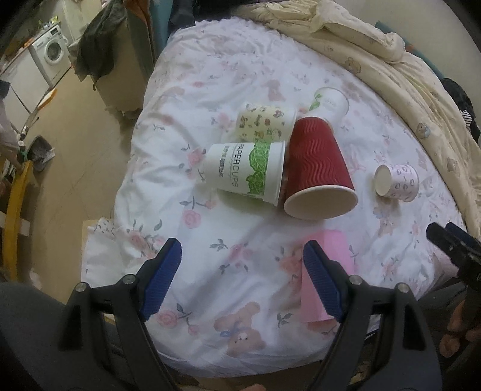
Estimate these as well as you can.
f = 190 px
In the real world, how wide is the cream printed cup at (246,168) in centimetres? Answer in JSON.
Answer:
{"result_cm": 5.4}
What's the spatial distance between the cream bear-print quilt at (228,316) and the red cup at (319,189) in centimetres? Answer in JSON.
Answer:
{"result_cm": 15.7}
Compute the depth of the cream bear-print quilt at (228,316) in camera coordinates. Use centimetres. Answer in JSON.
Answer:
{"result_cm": 16.1}
